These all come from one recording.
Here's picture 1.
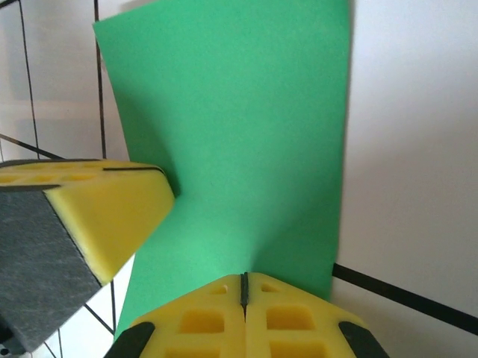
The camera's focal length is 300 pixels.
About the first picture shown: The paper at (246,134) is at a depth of 9.0 centimeters.
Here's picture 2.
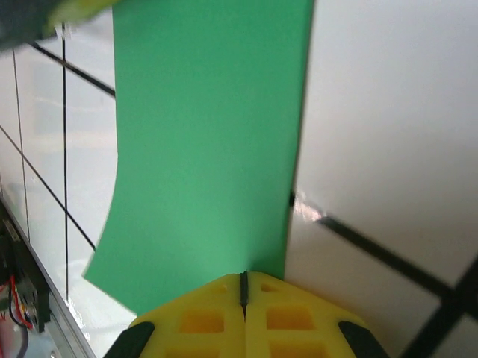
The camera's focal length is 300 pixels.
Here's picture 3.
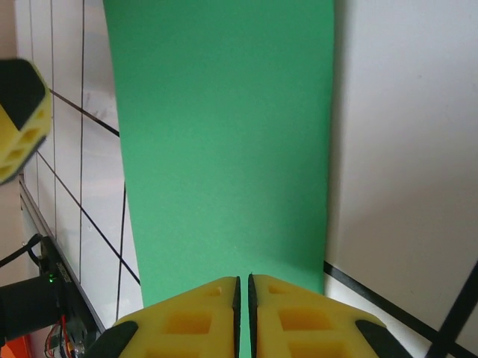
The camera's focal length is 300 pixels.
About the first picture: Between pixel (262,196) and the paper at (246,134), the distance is 1.9 centimeters.
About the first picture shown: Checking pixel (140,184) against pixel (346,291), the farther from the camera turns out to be pixel (140,184).
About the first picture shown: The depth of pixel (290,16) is 7.4 centimeters.
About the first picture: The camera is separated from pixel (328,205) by 7.8 centimeters.
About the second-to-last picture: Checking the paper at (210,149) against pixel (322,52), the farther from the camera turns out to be the paper at (210,149).
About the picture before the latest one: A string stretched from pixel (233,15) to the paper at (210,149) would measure 4.0 centimeters.
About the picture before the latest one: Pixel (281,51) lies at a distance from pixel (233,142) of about 2.9 centimeters.
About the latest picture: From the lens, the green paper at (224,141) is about 11.6 centimeters away.
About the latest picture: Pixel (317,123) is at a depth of 9.8 centimeters.
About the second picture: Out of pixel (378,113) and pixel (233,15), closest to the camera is pixel (378,113).
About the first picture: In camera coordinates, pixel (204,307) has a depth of 7.1 centimeters.
